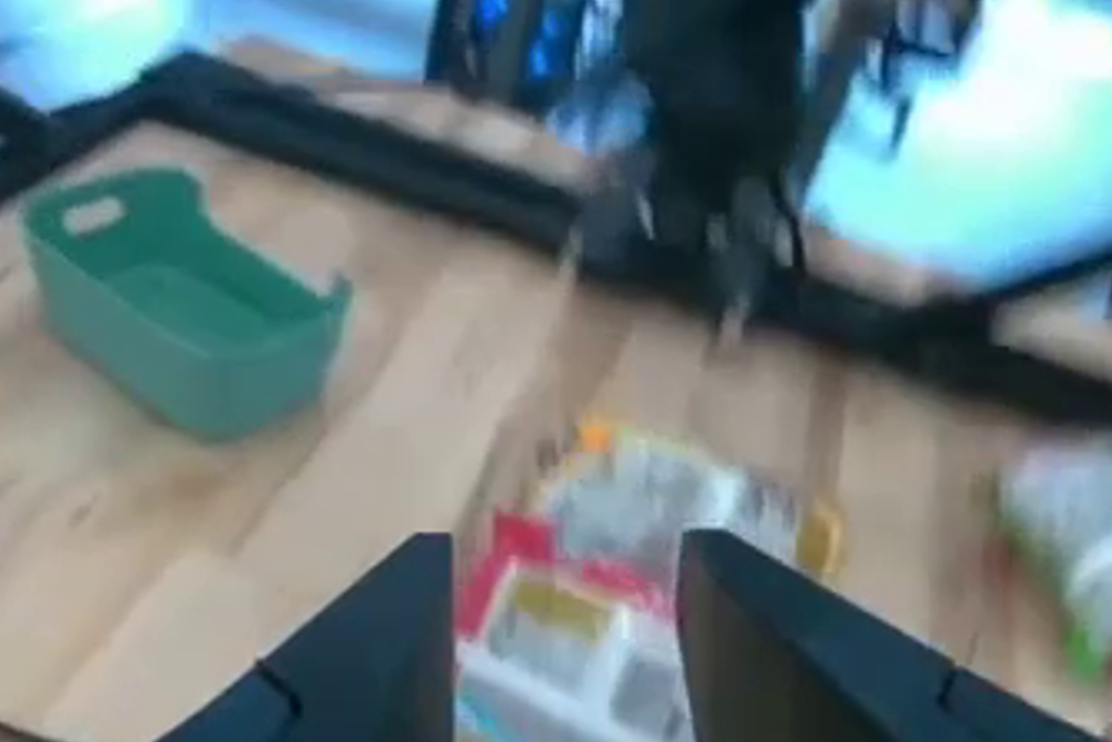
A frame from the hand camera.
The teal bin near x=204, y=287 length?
0.170 m.

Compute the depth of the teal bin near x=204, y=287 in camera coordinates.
0.583 m.

